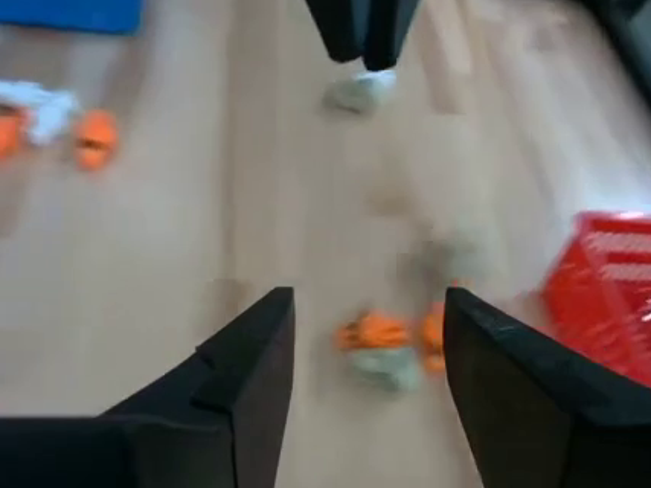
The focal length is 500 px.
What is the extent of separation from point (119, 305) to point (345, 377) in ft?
0.356

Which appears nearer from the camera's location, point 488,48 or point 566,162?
point 566,162

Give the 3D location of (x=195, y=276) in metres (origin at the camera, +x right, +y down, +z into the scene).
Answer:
(-0.063, 0.016, 0.244)

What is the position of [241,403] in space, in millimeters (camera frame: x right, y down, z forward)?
(-11, 20, 63)

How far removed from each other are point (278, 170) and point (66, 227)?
11.5 centimetres

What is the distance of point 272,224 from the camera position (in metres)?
0.270

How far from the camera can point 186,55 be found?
1.073ft

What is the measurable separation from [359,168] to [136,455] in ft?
0.920

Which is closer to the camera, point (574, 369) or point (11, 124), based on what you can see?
point (574, 369)

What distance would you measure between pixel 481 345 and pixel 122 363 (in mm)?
175

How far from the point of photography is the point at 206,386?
6.5 centimetres

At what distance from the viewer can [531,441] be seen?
0.232 feet

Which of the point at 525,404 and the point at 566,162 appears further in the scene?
the point at 566,162

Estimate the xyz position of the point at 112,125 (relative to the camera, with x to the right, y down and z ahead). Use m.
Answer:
(-0.119, -0.066, 0.276)

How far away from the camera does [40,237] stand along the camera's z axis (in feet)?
0.777

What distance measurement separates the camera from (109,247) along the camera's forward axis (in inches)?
9.51

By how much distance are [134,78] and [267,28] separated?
11.0 cm

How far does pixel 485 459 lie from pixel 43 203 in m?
0.239

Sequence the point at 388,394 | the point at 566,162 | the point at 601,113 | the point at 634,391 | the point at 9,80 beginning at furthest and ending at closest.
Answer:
1. the point at 601,113
2. the point at 566,162
3. the point at 9,80
4. the point at 388,394
5. the point at 634,391

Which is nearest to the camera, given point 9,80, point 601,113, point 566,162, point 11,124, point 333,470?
point 333,470

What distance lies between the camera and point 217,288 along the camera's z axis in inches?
9.56

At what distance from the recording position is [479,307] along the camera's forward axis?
0.095 metres

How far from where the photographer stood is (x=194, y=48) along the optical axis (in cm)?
33.2
